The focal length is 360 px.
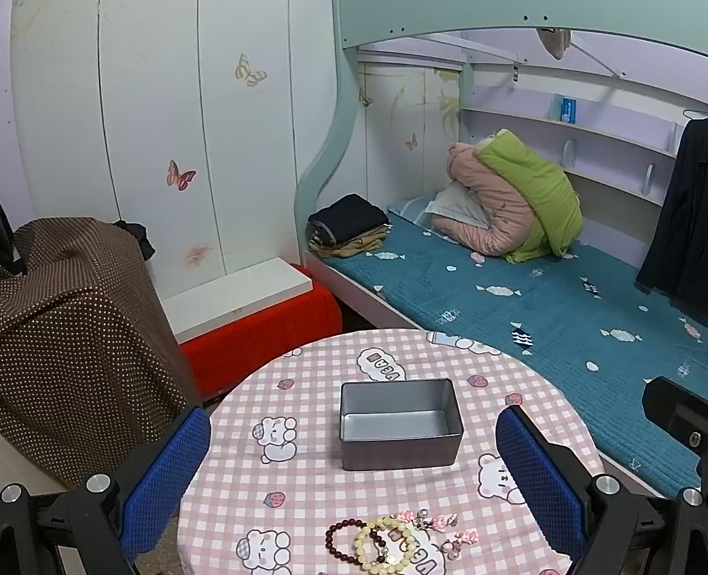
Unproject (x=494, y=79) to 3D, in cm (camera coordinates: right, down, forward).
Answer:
(82.1, -123.4, 172.1)

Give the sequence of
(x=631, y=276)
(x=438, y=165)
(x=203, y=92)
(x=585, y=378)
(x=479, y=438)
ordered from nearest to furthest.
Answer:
(x=479, y=438)
(x=585, y=378)
(x=203, y=92)
(x=631, y=276)
(x=438, y=165)

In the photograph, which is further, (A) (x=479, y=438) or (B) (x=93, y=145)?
(B) (x=93, y=145)

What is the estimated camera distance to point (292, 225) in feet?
5.415

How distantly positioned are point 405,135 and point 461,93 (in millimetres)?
535

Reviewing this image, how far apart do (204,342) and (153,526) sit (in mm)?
1246

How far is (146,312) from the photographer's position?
85.1 cm

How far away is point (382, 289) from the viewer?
130.8 centimetres

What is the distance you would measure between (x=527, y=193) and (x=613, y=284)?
1.830ft

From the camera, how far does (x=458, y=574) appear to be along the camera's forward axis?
27.1 cm

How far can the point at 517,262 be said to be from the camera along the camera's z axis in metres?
1.454

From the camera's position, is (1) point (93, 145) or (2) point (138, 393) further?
(1) point (93, 145)

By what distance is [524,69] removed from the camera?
1.550 m

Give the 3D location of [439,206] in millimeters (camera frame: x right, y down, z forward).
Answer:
(408, -392, 1656)

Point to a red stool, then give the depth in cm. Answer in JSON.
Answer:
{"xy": [260, 335], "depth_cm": 133.3}

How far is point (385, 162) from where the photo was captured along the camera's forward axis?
5.895ft

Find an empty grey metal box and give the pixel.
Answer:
[400, 431]

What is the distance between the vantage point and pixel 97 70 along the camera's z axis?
0.861m

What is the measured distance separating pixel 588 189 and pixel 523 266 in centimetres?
65.4

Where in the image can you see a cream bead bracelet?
(386, 546)

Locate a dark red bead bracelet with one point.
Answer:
(339, 539)
